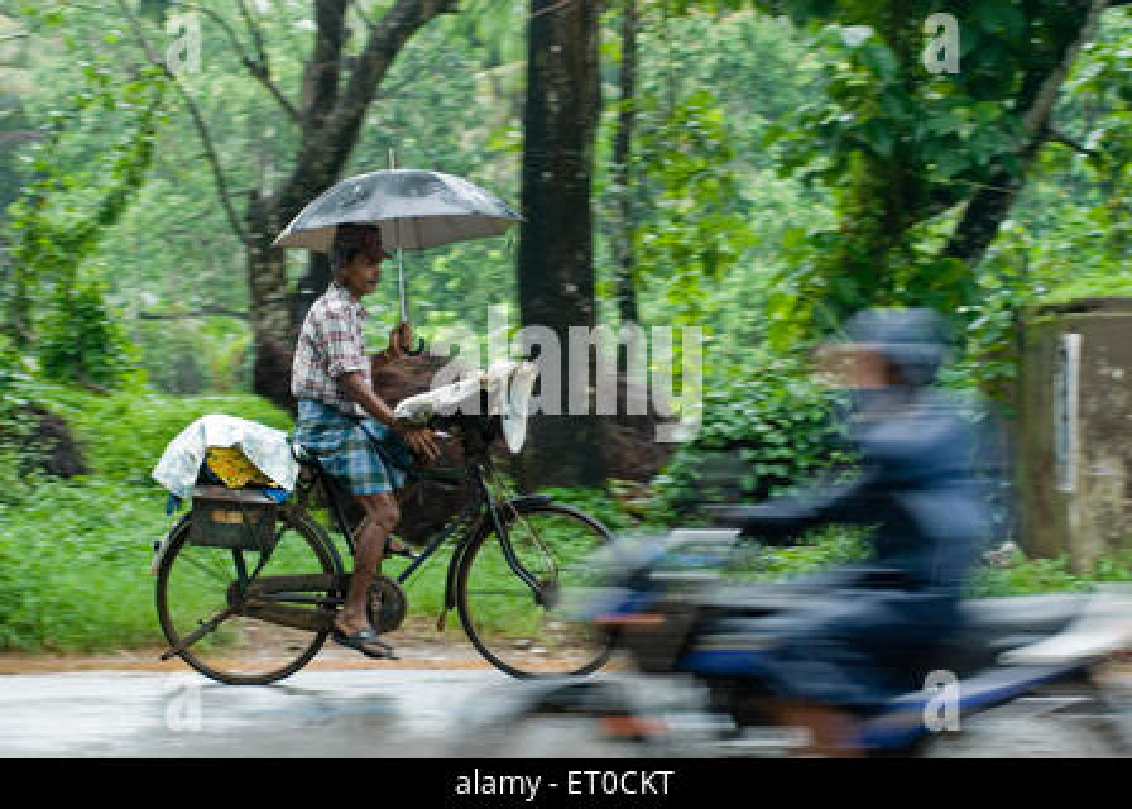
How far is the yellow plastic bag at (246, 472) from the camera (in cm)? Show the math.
Edge pixels: (207, 450), (280, 488)
Actual size ~ 35.9 cm
Size in pixels = sqrt((280 - 207)**2 + (488 - 450)**2) = 82 px
Focal length ~ 3030 px
Distance from the camera = focal length * actual size / size in pixels = 3030 * 35.9 / 82 = 1326.5 cm
